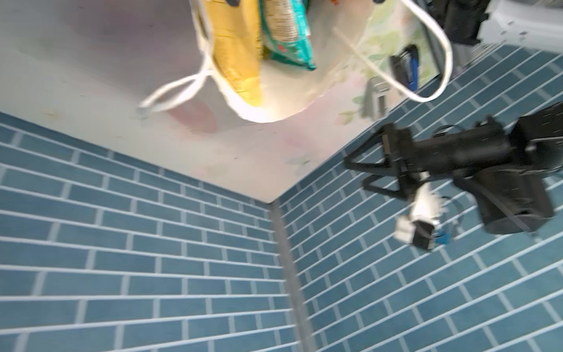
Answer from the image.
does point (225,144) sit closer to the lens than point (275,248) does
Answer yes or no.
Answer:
yes
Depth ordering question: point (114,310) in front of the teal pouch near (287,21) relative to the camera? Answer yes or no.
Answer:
no
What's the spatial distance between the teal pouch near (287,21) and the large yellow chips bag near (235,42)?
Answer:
6.3 cm
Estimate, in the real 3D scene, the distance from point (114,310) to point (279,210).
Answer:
60.9 cm
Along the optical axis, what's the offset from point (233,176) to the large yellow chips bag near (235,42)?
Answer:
-57.9 cm
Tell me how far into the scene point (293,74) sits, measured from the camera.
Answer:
34.9 cm
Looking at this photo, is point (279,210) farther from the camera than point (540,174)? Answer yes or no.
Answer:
yes
